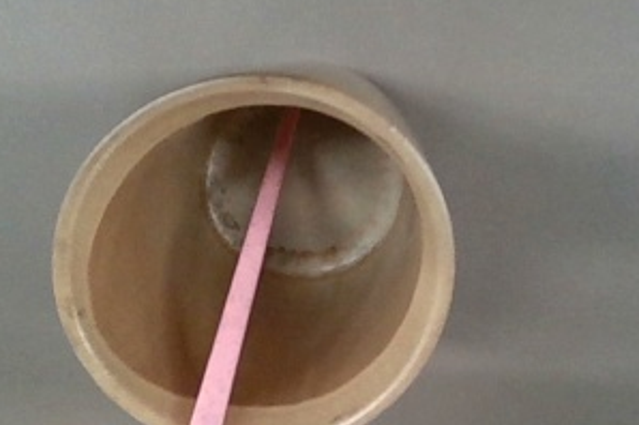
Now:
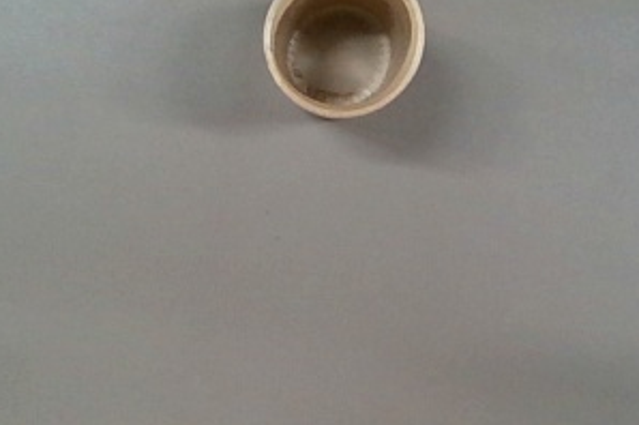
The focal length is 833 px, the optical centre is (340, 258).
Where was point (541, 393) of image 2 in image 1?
out of view
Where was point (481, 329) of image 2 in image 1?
out of view
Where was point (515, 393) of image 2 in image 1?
out of view
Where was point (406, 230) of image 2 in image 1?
out of view
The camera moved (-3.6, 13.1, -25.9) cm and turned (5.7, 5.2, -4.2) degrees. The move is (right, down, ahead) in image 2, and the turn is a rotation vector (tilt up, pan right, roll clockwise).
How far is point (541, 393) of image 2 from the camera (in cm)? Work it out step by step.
In image 1: out of view, so can't triangulate
Estimated depth ≈ 59.1 cm
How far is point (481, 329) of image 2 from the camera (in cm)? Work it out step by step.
In image 1: out of view, so can't triangulate
Estimated depth ≈ 58.2 cm
